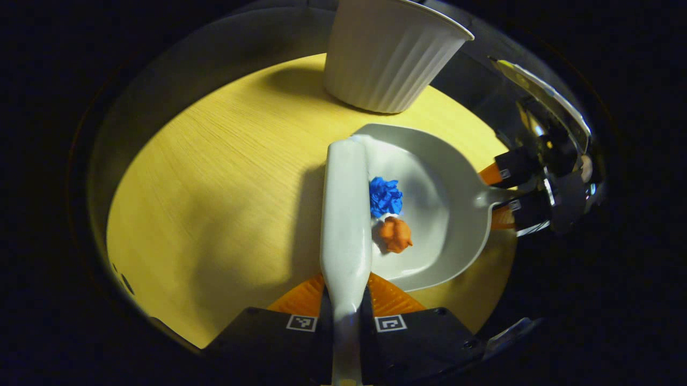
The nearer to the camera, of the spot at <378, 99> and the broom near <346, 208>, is the broom near <346, 208>.
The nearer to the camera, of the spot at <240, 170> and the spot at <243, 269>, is the spot at <243, 269>.
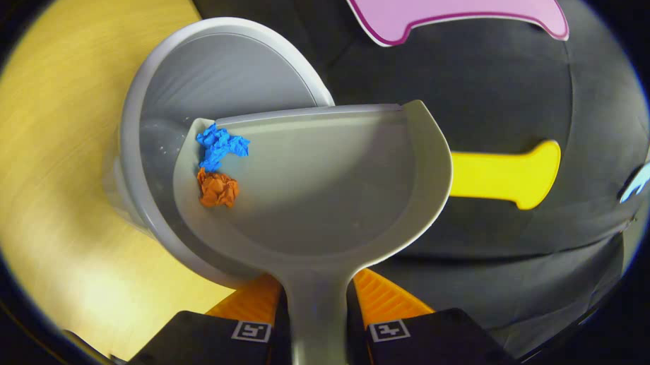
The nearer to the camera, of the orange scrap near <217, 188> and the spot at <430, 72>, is the orange scrap near <217, 188>.
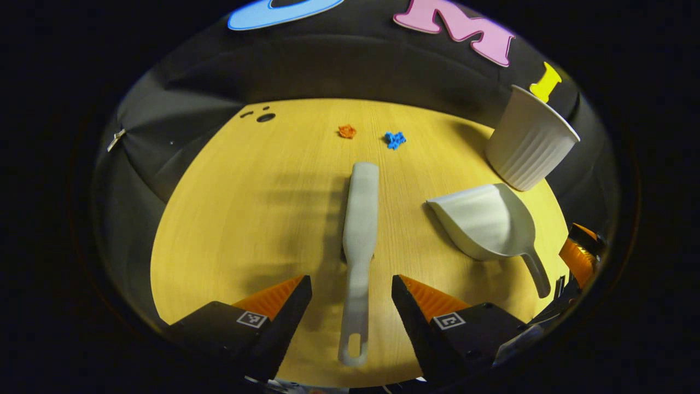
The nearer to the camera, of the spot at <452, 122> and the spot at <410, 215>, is the spot at <410, 215>.
